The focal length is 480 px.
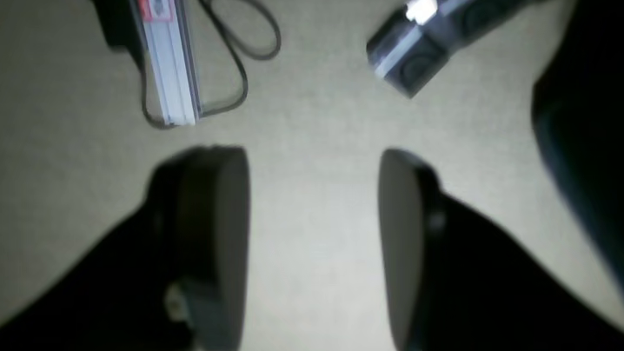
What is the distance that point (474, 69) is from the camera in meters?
0.438

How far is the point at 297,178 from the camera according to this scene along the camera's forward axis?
1.602 feet

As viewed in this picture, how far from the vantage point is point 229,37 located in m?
0.430

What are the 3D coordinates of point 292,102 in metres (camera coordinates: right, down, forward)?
(-0.018, -0.067, 0.456)

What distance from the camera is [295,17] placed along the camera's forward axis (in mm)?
421

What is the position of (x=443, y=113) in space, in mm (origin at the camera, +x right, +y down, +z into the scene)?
(124, -58, 456)

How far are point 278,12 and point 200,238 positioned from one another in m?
0.366

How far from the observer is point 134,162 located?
48.3 cm

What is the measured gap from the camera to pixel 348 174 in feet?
1.593

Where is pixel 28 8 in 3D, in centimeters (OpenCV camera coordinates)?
(-24.1, -14.1, 41.7)

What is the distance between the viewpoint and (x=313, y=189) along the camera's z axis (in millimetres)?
494

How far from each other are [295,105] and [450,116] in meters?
0.148

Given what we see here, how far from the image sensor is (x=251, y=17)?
0.422 metres

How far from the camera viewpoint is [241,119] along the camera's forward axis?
1.521 ft
